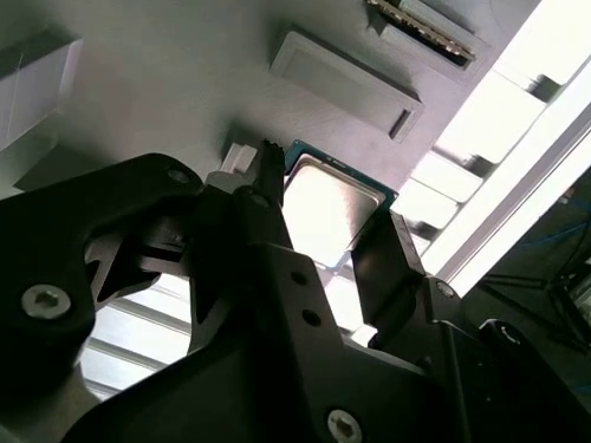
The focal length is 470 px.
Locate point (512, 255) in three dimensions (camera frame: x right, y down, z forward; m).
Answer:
(0.602, 0.095, 1.298)

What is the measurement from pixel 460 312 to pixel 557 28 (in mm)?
128

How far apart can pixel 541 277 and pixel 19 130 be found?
142.8cm

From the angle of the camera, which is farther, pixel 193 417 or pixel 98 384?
pixel 98 384

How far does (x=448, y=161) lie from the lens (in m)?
0.210

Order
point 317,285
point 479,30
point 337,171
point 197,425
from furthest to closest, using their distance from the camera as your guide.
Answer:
point 479,30
point 337,171
point 317,285
point 197,425

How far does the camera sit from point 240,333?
0.274ft

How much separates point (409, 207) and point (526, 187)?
0.054 metres

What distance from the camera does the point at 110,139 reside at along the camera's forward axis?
198 mm

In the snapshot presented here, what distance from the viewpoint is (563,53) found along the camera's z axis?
7.22 inches

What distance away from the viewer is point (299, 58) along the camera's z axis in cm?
16.9

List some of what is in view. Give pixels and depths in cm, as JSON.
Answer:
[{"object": "cpu", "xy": [323, 213], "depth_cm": 15.6}, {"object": "grey tray", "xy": [343, 83], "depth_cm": 17.4}]

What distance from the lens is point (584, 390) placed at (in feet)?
5.281

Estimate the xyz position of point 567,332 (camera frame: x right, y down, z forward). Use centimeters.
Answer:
(63.7, 26.0, 108.6)

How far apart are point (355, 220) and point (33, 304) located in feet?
0.354

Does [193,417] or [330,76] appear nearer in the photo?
[193,417]

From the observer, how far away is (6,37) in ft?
0.577

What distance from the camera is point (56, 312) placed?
0.068 metres
